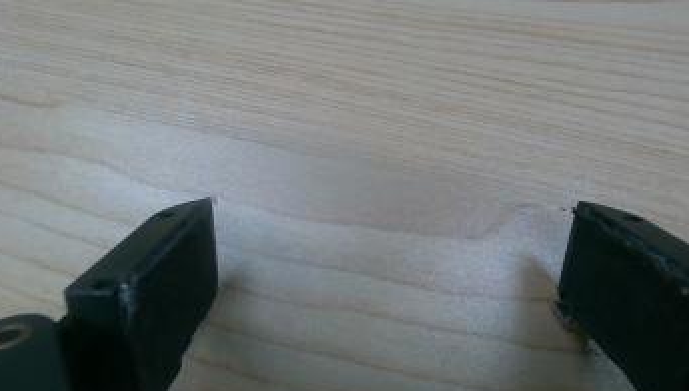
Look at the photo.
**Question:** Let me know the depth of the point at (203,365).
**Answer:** roughly 0.094 m

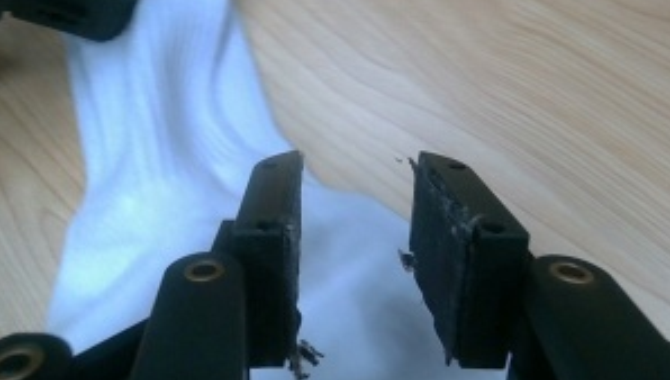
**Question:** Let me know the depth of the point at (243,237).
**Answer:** roughly 0.074 m

